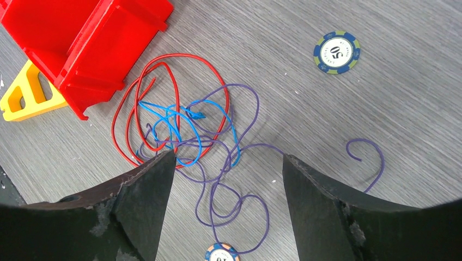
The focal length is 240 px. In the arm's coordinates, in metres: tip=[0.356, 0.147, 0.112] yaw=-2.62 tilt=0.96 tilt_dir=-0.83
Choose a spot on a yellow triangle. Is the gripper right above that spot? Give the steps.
Yellow triangle: at (24, 89)
Where the gripper would land: (257, 152)
Error right in the image ≈ -0.332 m
Error up in the image ≈ 0.082 m
Image right, in the arm's axes = (cos(yaw), sin(yaw)) = (cos(-2.62), sin(-2.62)) = (-0.867, -0.498)
Image up, in the arm's axes = (-sin(yaw), cos(yaw)) = (0.498, -0.867)
Move = error right × image right + error up × image up = -0.332 × (-0.867, -0.498) + 0.082 × (0.498, -0.867) = (0.329, 0.094) m
New position = tip + move = (0.356, 0.147) + (0.329, 0.094) = (0.685, 0.241) m
Distance to move = √(0.329² + 0.094²) = 0.342 m
Lined up (within 0.02 m)? 0.342 ≥ 0.02, so no
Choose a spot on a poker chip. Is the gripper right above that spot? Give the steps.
Poker chip: at (337, 49)
Where the gripper would land: (257, 152)
Error right in the image ≈ 0.077 m
Error up in the image ≈ 0.098 m
Image right, in the arm's axes = (cos(yaw), sin(yaw)) = (cos(-2.62), sin(-2.62)) = (-0.867, -0.498)
Image up, in the arm's axes = (-sin(yaw), cos(yaw)) = (0.498, -0.867)
Move = error right × image right + error up × image up = 0.077 × (-0.867, -0.498) + 0.098 × (0.498, -0.867) = (-0.018, -0.123) m
New position = tip + move = (0.356, 0.147) + (-0.018, -0.123) = (0.338, 0.024) m
Distance to move = √((-0.018)² + (-0.123)²) = 0.124 m
Lined up (within 0.02 m)? 0.124 ≥ 0.02, so no
